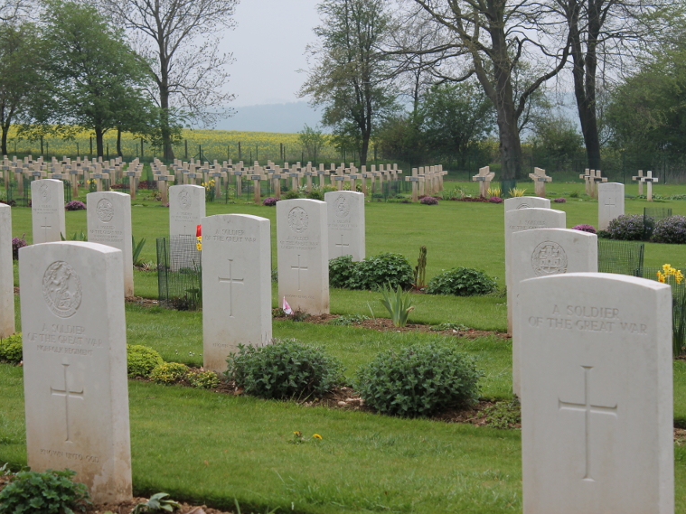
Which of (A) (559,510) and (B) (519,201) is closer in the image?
(A) (559,510)

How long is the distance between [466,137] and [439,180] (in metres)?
20.8

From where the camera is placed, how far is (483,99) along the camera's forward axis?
5682 centimetres

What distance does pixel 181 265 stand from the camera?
1359 cm

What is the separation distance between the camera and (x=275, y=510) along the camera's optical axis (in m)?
4.72

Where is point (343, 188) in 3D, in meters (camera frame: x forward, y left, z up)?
(32.98, -0.04, 2.94)

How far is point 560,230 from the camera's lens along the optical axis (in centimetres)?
732

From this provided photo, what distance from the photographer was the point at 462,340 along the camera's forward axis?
31.4ft

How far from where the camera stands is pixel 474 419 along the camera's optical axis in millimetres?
6660

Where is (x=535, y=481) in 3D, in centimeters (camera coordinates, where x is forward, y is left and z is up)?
(407, -102, -119)

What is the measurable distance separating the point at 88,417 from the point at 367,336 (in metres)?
5.16

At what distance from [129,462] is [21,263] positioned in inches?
60.5

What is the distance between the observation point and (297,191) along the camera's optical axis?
29.6 m

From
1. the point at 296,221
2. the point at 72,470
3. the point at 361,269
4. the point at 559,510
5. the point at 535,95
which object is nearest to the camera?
the point at 559,510

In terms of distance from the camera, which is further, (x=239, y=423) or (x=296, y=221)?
(x=296, y=221)

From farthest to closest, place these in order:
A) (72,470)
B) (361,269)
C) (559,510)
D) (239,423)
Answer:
(361,269) > (239,423) > (72,470) > (559,510)

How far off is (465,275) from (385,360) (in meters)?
6.24

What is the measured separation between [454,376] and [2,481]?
11.9 feet

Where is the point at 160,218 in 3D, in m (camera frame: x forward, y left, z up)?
(24.22, 5.70, 1.21)

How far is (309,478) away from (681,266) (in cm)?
1269

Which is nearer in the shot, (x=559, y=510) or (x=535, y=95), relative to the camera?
(x=559, y=510)

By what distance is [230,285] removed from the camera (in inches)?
320

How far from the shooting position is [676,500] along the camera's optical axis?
4.73 m
